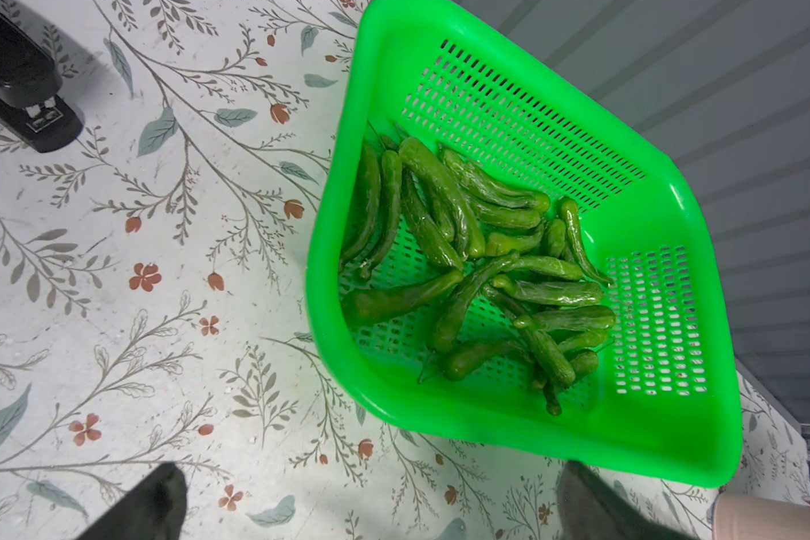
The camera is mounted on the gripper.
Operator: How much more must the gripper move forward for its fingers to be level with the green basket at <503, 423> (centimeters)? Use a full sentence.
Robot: Moving straight along its axis, the tool tip reaches the level of the green basket at <503, 423> after 8.0 centimeters.
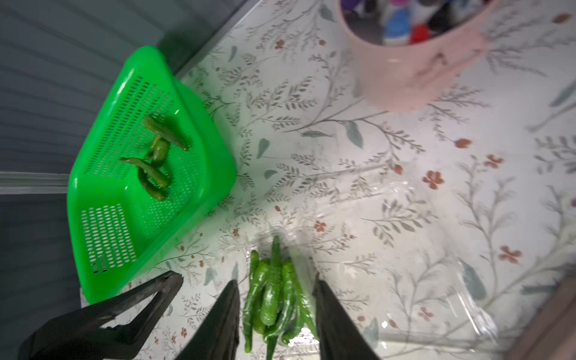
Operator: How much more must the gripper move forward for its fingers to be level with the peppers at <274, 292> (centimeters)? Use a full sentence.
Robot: Moving straight along its axis, the tool tip reaches the level of the peppers at <274, 292> after 9.5 centimeters.
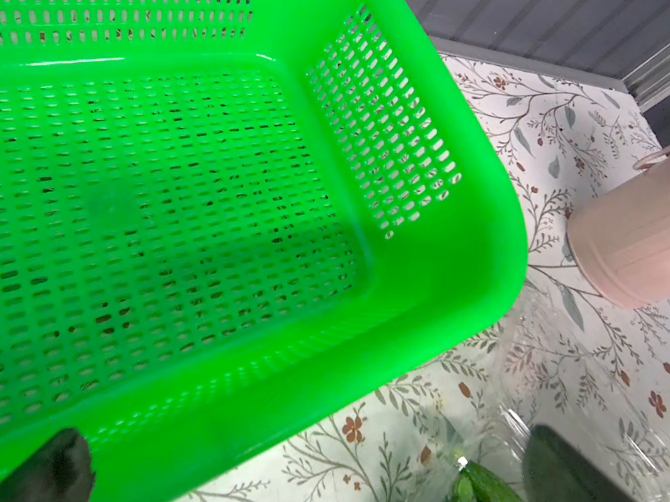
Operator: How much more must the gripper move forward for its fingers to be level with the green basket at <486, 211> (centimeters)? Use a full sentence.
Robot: Moving straight along its axis, the tool tip reaches the level of the green basket at <486, 211> after 14.7 centimeters.
